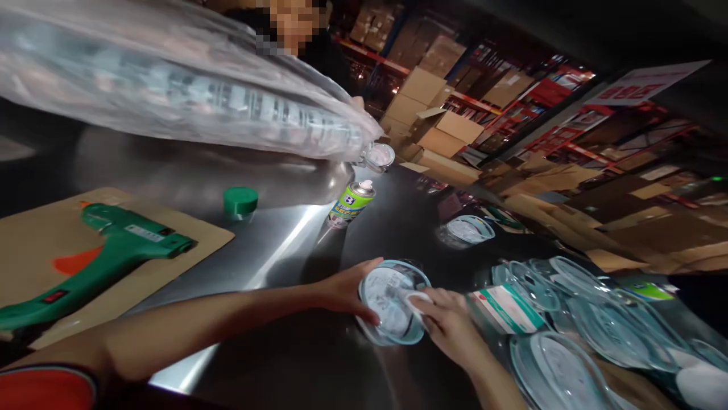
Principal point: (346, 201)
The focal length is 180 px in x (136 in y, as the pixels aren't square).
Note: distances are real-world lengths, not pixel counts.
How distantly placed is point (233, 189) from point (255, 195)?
4.5 centimetres

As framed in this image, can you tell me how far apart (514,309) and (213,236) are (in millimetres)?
653

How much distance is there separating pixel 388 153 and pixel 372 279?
0.747 meters

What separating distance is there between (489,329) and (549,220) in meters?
1.407

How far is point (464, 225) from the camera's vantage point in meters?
0.660

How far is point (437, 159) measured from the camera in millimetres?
1836

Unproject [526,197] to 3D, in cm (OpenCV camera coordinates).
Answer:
(150.3, -4.0, 149.5)

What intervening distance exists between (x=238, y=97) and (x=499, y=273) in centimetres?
92.0

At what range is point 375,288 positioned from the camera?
13.91 inches

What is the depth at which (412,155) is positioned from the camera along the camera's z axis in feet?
7.296

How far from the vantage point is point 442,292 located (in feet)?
0.975

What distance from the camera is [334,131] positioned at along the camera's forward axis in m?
0.520

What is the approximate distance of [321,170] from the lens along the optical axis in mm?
731

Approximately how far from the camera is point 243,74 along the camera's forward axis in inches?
16.28

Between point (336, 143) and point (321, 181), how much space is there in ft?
0.818

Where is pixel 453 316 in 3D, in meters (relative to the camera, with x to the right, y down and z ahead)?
(0.147, 0.209, 0.245)

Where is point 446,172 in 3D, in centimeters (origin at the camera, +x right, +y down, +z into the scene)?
(95.2, -36.4, 171.1)

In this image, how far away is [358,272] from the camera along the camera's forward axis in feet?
1.025
